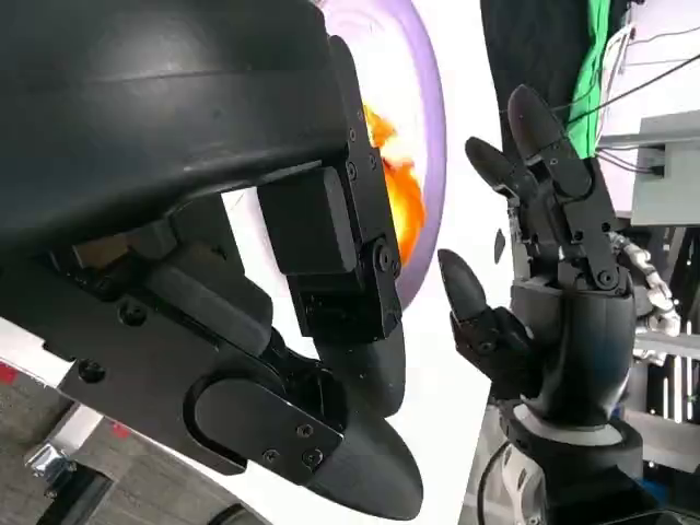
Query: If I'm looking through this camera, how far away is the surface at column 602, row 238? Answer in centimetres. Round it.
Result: 19 centimetres
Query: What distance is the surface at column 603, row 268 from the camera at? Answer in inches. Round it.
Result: 7 inches
